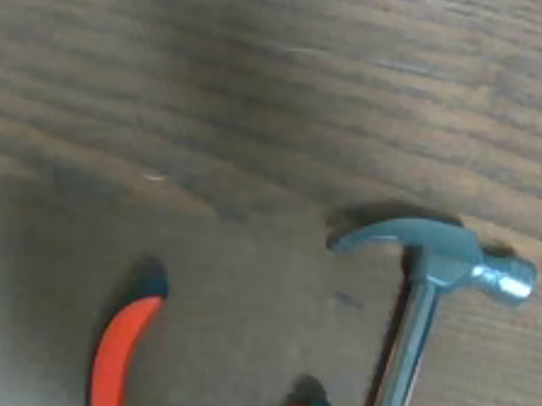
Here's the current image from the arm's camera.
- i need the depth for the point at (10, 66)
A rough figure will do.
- approx. 28 centimetres
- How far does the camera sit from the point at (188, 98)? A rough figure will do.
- approx. 29 centimetres
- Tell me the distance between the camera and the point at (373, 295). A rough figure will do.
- approx. 28 centimetres
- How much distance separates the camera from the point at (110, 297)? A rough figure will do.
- approx. 26 centimetres
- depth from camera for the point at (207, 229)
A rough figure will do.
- approx. 28 centimetres
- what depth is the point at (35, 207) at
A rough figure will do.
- approx. 27 centimetres
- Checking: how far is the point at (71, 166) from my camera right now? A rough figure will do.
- approx. 27 centimetres
